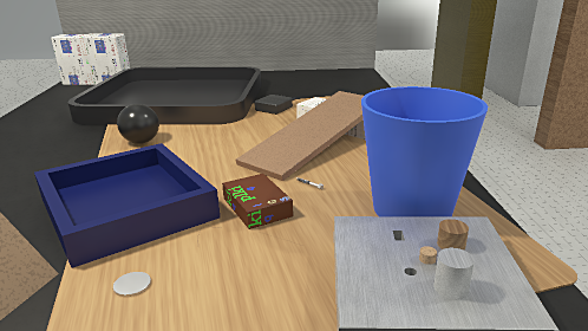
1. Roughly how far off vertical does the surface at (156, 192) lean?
90 degrees
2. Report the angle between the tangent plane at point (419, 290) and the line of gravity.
90 degrees
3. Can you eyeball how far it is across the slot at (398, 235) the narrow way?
0.6cm
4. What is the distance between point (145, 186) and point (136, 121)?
11.6cm
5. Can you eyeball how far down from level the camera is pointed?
24 degrees
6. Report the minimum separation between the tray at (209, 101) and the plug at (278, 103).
0.8cm
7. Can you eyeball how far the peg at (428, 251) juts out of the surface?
0.6cm
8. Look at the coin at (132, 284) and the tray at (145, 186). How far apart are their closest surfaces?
3.0cm
